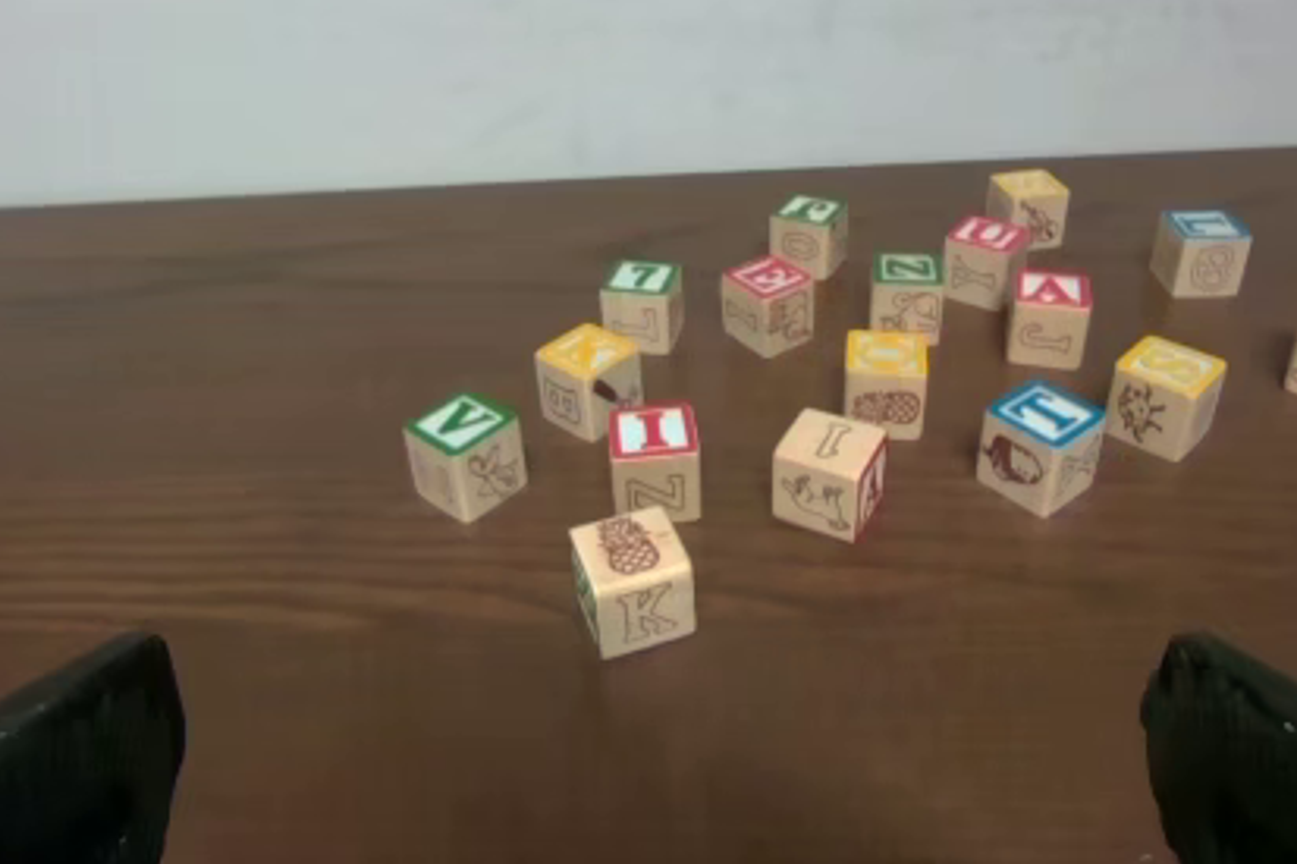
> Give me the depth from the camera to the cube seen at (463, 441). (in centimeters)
35.2cm or so.
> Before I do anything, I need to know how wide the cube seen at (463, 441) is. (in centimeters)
Roughly 4.4cm.
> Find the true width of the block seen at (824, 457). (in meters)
Roughly 0.039m.
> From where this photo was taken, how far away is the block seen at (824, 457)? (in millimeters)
Its depth is about 336mm.
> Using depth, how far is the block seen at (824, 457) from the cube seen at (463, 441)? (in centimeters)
roughly 12.3cm
